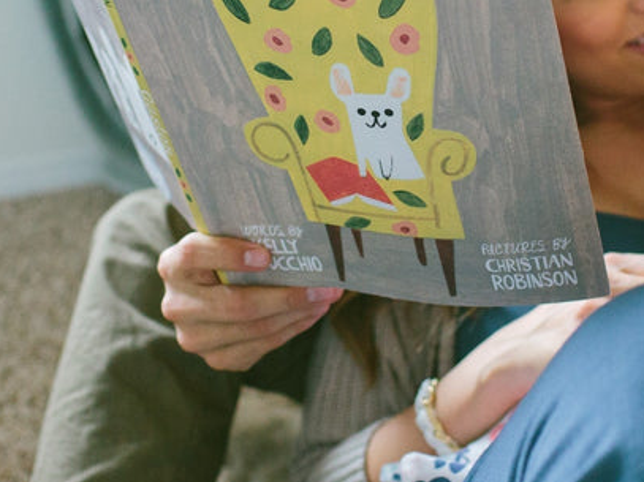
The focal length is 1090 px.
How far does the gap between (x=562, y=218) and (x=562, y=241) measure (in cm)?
1

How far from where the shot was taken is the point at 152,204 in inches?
38.6

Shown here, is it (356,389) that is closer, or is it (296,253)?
(296,253)

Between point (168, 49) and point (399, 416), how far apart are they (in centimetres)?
35

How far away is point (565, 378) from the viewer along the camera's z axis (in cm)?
54

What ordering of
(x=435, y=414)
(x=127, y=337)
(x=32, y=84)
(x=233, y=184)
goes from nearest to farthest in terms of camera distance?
(x=233, y=184) < (x=435, y=414) < (x=127, y=337) < (x=32, y=84)

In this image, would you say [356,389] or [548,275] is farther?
[356,389]

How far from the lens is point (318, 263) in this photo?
682 mm

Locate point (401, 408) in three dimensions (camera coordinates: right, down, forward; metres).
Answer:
(0.06, 0.13, 0.87)

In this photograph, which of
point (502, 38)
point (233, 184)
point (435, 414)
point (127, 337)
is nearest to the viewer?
point (502, 38)

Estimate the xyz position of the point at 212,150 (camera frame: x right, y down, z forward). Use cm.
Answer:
(-6, -5, 65)

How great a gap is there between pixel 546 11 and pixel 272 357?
50 cm

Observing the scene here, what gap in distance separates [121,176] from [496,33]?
1466 millimetres

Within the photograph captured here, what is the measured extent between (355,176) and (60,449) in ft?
1.38

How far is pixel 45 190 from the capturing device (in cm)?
198

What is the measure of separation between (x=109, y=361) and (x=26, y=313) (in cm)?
68

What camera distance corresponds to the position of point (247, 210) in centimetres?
67

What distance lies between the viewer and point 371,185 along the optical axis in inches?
24.5

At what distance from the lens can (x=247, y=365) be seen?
2.59ft

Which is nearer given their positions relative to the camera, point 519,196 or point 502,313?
point 519,196

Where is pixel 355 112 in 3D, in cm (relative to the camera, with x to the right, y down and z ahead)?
(2, -7, 59)

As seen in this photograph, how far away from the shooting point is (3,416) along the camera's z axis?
1.34 meters

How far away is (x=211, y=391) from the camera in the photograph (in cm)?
95
